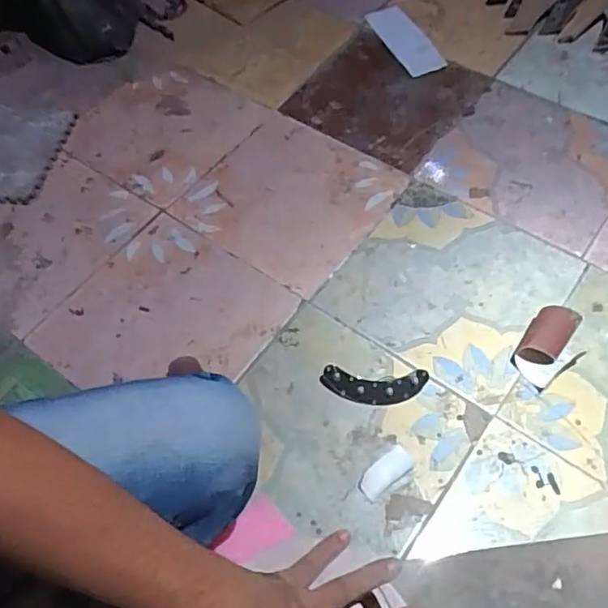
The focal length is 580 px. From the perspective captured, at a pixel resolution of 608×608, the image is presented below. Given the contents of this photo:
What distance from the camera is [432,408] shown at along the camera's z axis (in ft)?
3.320

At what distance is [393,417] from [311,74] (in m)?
0.949

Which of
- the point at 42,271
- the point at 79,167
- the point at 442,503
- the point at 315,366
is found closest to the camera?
the point at 442,503

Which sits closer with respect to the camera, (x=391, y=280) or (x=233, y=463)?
(x=233, y=463)

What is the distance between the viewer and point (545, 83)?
1391mm

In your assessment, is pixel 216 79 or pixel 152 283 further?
pixel 216 79

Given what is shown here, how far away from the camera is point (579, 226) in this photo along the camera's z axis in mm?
1184

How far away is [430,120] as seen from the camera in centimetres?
133.3

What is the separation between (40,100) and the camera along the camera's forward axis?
1.407 m

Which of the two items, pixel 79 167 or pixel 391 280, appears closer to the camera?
pixel 391 280

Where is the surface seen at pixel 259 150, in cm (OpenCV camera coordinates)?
(-10.6, -36.0, 135.5)

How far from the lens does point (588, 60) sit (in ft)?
4.655

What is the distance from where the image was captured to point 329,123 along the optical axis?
141.3cm

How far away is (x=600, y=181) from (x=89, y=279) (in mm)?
1091

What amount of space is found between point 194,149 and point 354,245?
1.521ft

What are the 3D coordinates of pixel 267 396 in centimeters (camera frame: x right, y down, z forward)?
(-6.6, 16.6, 104.0)

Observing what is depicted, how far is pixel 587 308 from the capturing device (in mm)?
1092

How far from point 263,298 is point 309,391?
21.3 cm

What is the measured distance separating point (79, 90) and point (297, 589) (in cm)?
142.4

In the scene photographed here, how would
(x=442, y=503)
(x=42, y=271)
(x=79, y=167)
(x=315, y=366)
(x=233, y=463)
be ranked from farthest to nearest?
1. (x=79, y=167)
2. (x=42, y=271)
3. (x=315, y=366)
4. (x=442, y=503)
5. (x=233, y=463)

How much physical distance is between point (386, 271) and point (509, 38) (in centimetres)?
76.7

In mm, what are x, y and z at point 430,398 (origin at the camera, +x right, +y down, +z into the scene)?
(224, 167, 1020)

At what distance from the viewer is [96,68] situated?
1.523 metres
